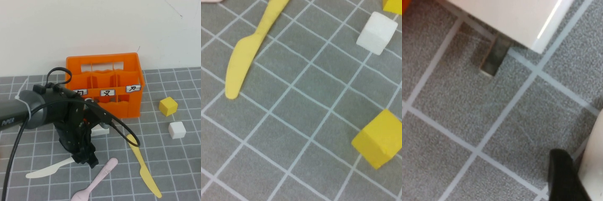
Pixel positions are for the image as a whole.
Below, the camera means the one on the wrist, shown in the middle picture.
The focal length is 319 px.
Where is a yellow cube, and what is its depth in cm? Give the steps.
Position in the image: (382, 138)
Endpoints: (364, 157), (399, 121)
Size in pixels = sqrt((399 - 364)^2 + (157 - 121)^2) = 50 px
True size: about 4.7 cm
Depth = focal length * true size / size in pixels = 319 * 4.7 / 50 = 30.0 cm
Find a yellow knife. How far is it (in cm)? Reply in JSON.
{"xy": [258, 38], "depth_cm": 34.5}
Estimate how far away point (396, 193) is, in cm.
29.5
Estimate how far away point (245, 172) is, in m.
0.275
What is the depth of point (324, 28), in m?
0.379
